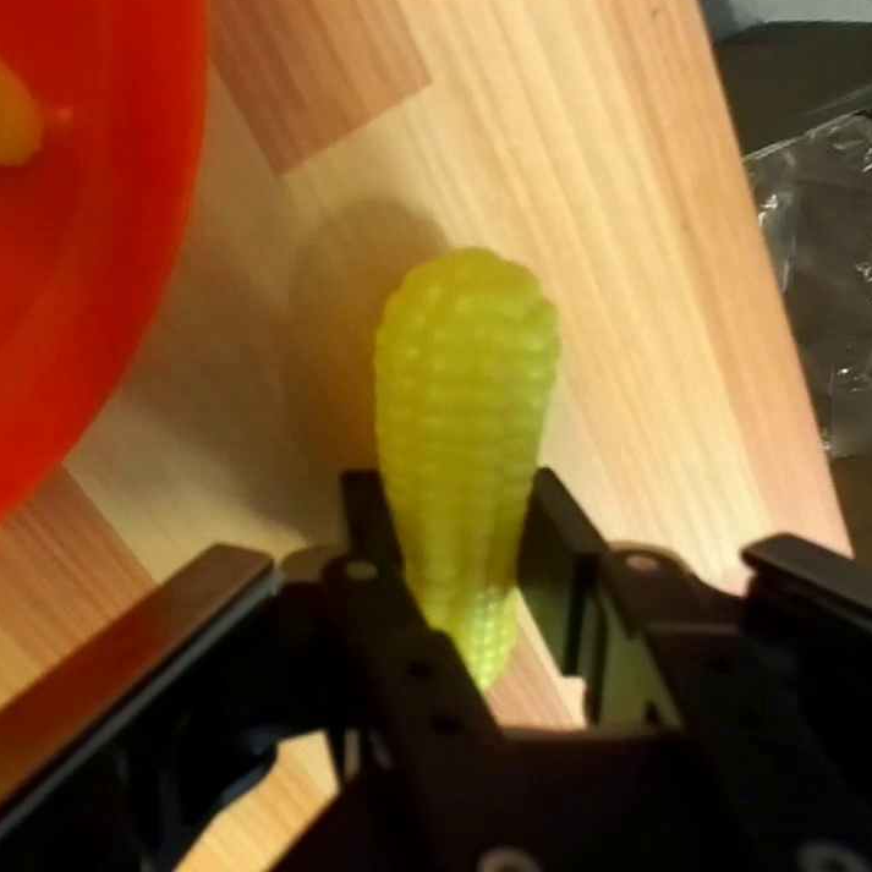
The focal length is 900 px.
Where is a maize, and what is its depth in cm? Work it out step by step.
Location: (467, 396)
Edge pixels: (377, 453), (534, 478)
Size in pixels = sqrt((534 - 377)^2 + (478 - 453)^2) = 159 px
Physical size ≈ 2.6 cm
Depth = focal length * physical size / size in pixels = 900 * 2.6 / 159 = 14.7 cm
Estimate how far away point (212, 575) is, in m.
0.12
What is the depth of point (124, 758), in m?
0.09
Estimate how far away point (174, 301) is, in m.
0.16
